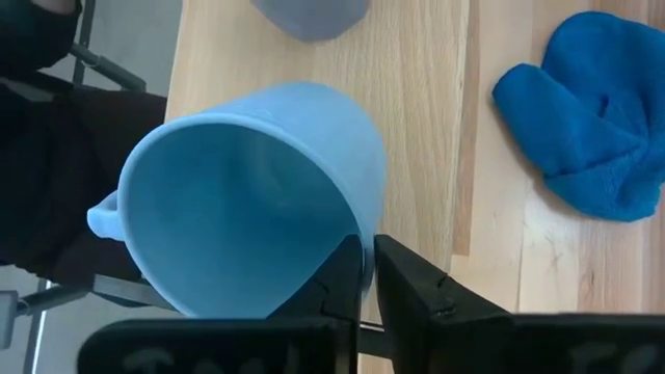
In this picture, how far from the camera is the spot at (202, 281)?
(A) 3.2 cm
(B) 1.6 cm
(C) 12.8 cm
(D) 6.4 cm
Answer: C
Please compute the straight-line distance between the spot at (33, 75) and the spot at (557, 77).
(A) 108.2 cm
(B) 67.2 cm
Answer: A
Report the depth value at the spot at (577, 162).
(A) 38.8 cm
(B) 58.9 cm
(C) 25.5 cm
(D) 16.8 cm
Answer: C
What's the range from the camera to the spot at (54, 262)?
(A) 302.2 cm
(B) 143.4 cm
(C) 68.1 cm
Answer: C
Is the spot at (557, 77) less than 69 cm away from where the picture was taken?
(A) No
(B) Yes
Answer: B
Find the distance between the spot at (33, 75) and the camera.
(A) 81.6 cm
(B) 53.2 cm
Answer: A
